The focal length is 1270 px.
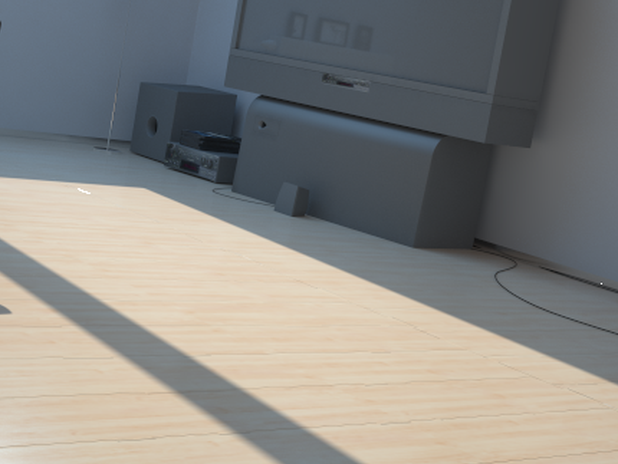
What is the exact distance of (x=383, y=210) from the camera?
18.2 feet

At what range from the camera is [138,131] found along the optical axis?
717 centimetres

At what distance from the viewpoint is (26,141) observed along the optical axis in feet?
22.6

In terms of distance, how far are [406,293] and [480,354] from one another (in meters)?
0.75

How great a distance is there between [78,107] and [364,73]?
220cm

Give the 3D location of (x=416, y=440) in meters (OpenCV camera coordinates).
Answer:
(0.22, 0.43, 2.65)

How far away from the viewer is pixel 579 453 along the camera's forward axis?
9.11 ft

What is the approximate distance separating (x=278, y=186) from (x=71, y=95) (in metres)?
1.78

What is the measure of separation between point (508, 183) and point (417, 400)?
9.22 feet

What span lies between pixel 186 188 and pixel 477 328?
244 centimetres

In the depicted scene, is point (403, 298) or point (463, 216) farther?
point (463, 216)

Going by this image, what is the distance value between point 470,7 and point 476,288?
4.23 feet

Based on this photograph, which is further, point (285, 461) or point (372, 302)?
point (372, 302)

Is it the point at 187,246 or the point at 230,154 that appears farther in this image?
the point at 230,154

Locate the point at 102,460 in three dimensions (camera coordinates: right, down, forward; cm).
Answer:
(-36, 39, 220)

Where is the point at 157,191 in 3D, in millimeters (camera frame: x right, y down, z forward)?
(-691, -184, 5780)

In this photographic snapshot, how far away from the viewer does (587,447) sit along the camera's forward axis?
2.83m

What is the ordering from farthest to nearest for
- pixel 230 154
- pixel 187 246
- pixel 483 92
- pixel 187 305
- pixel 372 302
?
pixel 230 154, pixel 483 92, pixel 187 246, pixel 372 302, pixel 187 305

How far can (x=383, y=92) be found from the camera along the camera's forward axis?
561 cm

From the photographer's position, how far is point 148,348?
300cm

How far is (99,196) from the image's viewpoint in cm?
533

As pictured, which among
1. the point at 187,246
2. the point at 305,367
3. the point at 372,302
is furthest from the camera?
the point at 187,246

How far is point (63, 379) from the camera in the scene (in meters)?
2.63
